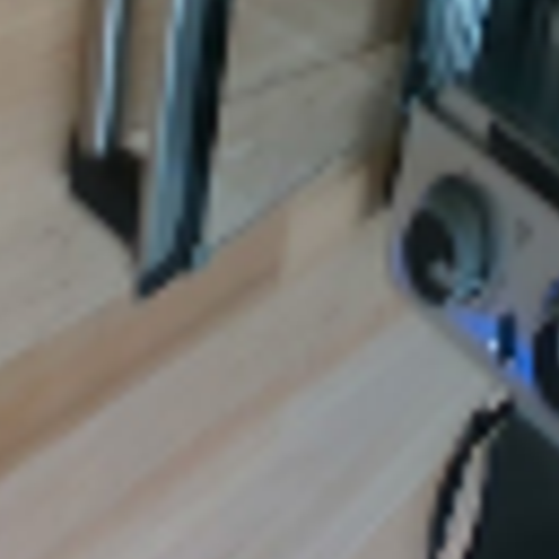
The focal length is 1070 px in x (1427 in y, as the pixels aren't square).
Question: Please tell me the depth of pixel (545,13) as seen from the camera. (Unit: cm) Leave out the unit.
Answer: 53.7

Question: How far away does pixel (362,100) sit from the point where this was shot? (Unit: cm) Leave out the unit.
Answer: 46.6

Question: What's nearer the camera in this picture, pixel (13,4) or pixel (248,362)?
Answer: pixel (13,4)

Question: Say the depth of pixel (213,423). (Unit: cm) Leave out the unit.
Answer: 48.0

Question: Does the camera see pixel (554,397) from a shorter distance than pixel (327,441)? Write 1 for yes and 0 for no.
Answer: 1

